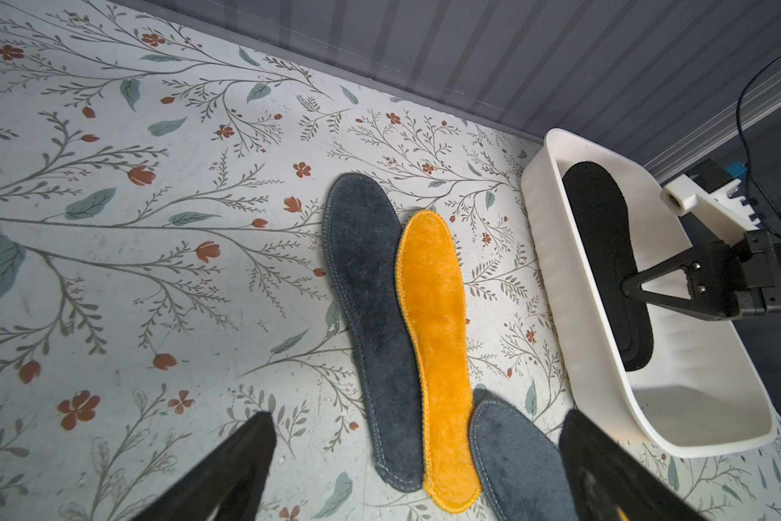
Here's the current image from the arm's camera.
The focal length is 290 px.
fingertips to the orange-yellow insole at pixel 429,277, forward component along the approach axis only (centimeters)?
18.0 cm
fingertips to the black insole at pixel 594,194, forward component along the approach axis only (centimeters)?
34.9 cm
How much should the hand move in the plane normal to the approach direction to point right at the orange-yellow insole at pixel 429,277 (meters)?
right: 0.013 m; down: 0.052 m
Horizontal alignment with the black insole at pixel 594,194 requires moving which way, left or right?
right
